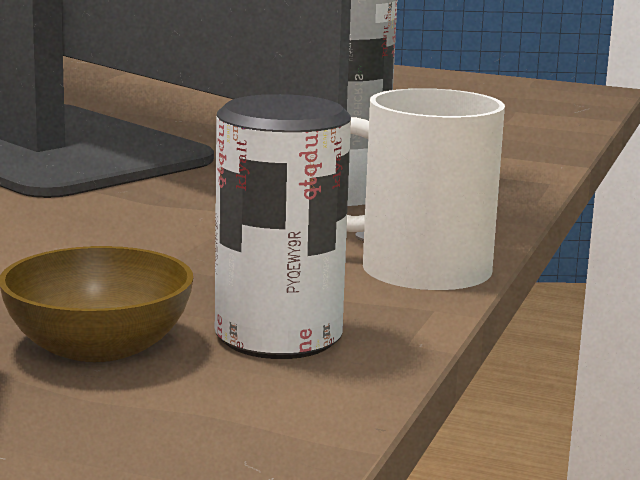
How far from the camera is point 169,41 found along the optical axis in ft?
2.998

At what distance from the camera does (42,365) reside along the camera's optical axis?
660 millimetres

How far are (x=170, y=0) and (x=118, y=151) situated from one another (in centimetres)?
15.4

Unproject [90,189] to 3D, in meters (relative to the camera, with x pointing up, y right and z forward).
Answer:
(0.035, -0.160, 0.946)

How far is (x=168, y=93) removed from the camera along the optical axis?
1.265 m

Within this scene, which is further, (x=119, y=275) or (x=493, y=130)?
(x=493, y=130)

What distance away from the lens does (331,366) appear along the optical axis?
26.37 inches

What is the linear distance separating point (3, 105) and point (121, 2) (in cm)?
14.6

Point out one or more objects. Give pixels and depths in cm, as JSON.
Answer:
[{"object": "mug", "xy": [430, 187], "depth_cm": 76.1}, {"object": "can", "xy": [281, 224], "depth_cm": 65.0}]

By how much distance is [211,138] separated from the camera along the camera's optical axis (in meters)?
1.105

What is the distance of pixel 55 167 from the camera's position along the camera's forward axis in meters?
0.968

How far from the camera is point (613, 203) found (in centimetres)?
202.2

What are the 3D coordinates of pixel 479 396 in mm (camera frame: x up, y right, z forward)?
(-321, 327, 2780)

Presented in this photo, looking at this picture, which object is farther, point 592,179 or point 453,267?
point 592,179

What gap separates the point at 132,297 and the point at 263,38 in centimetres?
21.6

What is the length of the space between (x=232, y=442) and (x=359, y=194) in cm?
37.3

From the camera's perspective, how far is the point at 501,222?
90.9cm

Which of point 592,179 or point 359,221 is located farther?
point 592,179
